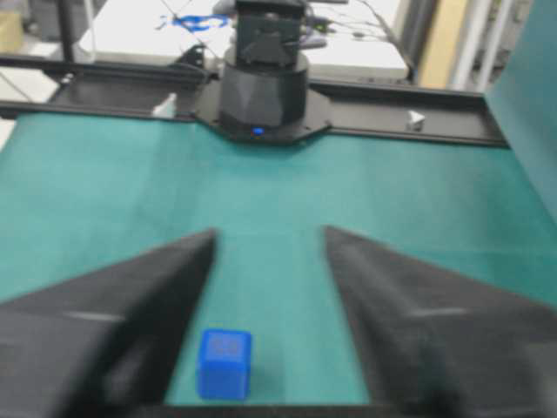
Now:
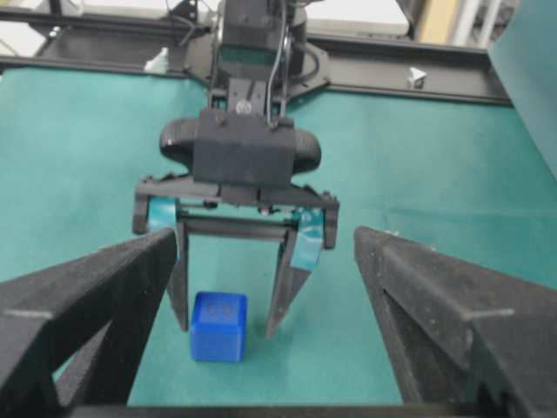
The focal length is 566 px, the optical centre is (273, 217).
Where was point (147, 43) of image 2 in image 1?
[155, 90]
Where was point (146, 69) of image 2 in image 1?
[154, 113]
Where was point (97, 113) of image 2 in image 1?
[107, 157]
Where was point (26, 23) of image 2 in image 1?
[40, 70]
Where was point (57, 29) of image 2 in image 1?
[70, 75]
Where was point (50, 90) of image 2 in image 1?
[62, 134]
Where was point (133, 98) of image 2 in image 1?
[142, 142]
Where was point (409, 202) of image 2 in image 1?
[410, 242]
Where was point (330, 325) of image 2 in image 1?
[333, 363]
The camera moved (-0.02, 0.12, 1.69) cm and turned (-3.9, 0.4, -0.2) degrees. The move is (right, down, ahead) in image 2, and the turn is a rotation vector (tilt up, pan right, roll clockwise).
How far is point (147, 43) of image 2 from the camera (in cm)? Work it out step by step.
Same point in image 1: (155, 90)
Lens distortion: small
Without the rotation = (155, 90) rotated by (3.9, -0.4, 0.2) degrees = (149, 48)
Parallax in y = 48 - 43 = 5 px, too small to triangulate
Estimated depth ≈ 82.5 cm
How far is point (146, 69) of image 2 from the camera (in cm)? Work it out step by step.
Same point in image 1: (154, 113)
Lens distortion: small
Without the rotation = (154, 113) rotated by (3.9, -0.4, 0.2) degrees = (148, 72)
Parallax in y = 72 - 69 = 3 px, too small to triangulate
Estimated depth ≈ 74.4 cm
